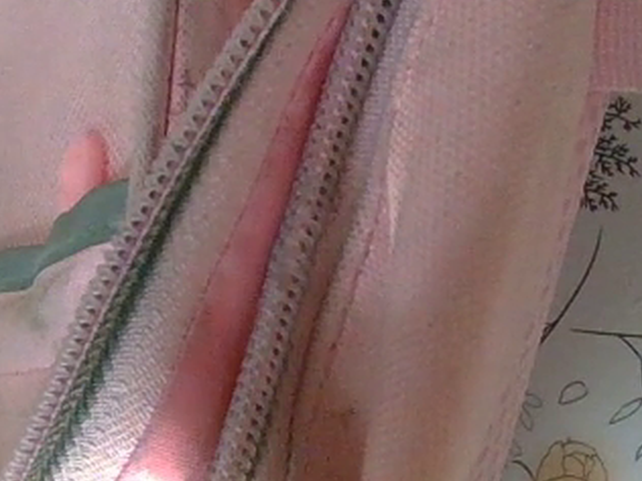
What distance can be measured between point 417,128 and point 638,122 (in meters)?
0.09

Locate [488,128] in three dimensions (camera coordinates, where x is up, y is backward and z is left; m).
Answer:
(0.013, -0.093, -0.019)

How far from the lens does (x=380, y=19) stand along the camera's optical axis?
9.3 centimetres

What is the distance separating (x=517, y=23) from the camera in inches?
3.62

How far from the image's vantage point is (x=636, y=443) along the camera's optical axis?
0.16 meters

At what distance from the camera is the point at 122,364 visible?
95mm

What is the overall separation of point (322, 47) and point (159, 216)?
1.07 inches

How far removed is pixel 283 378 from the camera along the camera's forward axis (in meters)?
0.10

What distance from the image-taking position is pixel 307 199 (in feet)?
0.31

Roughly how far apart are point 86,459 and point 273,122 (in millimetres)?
47

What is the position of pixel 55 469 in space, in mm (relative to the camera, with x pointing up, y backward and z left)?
(-29, -98, 33)

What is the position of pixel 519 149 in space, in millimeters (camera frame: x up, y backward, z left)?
(11, -95, -24)

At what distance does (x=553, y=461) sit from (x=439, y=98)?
10.7 cm

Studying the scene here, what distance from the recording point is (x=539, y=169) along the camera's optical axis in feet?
0.33

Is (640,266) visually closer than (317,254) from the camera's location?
No

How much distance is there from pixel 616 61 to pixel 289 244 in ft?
0.32

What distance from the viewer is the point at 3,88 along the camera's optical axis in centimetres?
22.8

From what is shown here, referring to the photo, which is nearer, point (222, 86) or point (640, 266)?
point (222, 86)

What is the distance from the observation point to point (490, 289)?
97 mm

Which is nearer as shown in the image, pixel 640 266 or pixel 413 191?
pixel 413 191

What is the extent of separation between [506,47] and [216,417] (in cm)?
5.6
